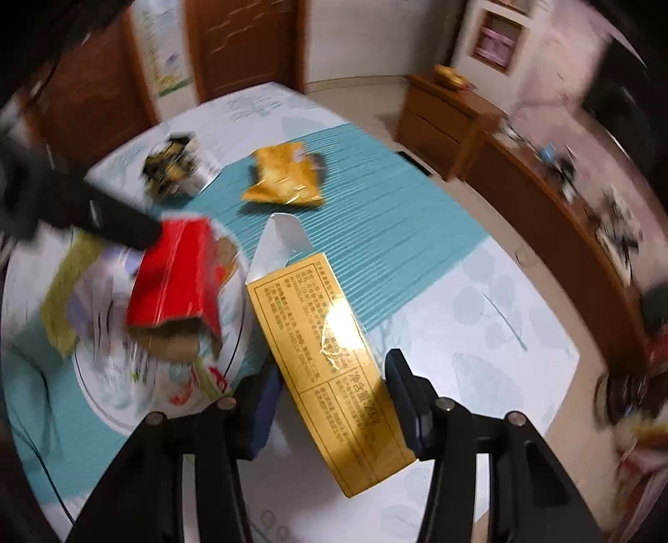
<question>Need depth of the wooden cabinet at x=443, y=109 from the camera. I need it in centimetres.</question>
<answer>98.2</answer>
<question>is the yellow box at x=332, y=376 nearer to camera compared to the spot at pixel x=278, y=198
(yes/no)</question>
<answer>yes</answer>
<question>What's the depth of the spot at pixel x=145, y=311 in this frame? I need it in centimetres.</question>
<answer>11.0</answer>
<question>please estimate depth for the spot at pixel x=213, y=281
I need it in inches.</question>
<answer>6.0</answer>
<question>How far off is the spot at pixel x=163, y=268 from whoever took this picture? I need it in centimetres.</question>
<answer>12.5</answer>
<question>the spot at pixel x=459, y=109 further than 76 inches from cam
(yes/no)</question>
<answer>no</answer>
